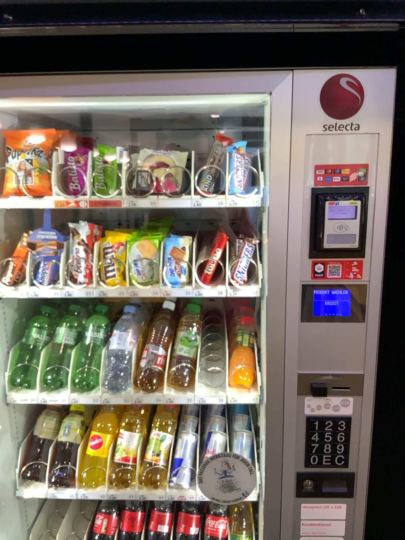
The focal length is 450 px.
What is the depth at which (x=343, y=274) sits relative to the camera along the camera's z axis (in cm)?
88

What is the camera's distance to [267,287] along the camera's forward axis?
0.88m

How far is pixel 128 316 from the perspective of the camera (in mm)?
1317

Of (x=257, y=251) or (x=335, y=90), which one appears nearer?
(x=335, y=90)

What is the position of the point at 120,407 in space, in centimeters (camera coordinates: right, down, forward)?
(-22, 39, 124)

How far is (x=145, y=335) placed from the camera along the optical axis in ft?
4.02

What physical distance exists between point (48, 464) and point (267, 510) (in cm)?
63

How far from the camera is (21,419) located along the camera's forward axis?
1.25m

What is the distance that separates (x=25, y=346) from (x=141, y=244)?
0.41 m

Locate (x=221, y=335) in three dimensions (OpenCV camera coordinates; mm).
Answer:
(63, 227, 1444)

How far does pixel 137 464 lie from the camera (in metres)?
1.25

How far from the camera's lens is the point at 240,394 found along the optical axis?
44.1 inches

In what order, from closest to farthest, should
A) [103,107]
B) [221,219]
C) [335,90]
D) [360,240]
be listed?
1. [335,90]
2. [360,240]
3. [103,107]
4. [221,219]

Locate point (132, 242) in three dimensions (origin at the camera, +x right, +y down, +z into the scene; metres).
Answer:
(-0.17, -0.05, 1.09)

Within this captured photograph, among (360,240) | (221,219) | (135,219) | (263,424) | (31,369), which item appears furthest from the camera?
(135,219)

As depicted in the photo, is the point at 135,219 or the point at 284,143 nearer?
the point at 284,143

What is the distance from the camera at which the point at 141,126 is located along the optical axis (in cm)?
156

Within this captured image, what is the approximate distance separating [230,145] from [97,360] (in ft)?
2.15

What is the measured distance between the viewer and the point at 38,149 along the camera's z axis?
1.08 metres

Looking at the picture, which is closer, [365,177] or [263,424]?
[365,177]

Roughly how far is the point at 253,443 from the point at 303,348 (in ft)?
1.43

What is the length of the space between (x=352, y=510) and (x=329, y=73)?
2.91 feet

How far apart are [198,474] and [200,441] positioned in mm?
267
